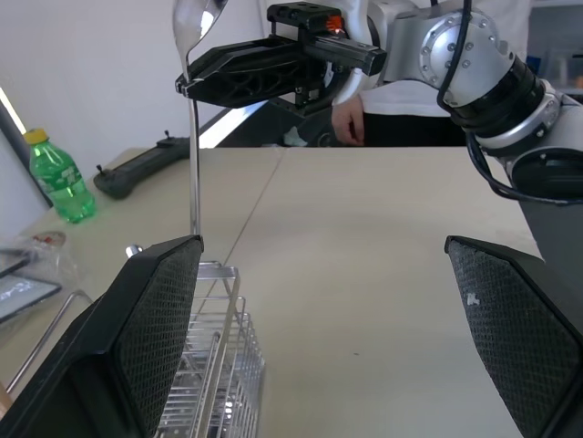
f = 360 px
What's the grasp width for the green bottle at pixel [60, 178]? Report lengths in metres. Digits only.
0.06
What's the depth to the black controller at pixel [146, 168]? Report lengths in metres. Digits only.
0.69
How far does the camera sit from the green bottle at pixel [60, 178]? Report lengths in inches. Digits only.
22
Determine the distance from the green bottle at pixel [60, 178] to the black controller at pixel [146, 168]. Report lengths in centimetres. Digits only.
16
